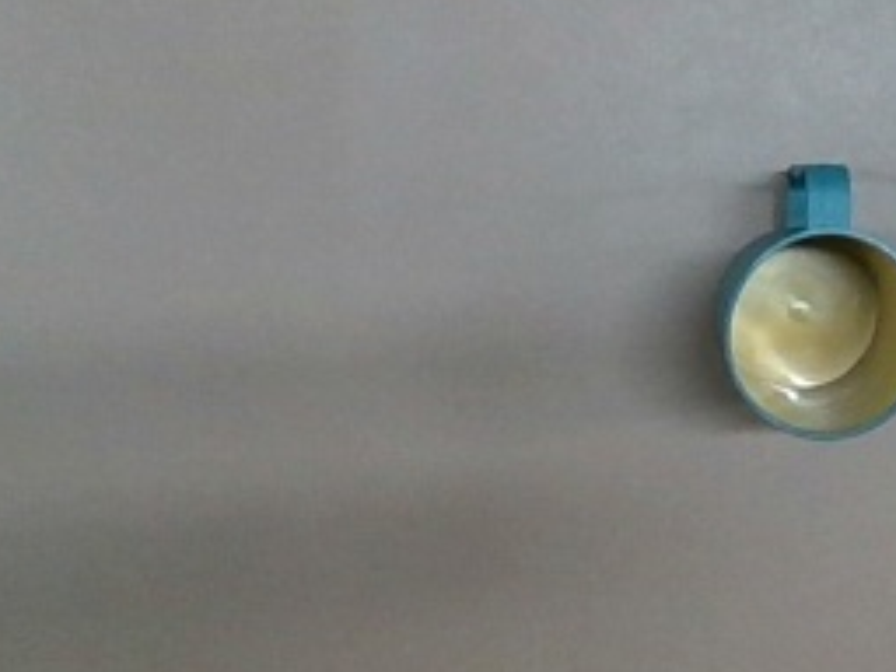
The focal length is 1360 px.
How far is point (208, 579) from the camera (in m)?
0.63
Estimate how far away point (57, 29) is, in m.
0.61
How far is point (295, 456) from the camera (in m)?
0.63
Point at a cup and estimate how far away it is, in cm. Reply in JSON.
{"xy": [824, 316], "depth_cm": 61.8}
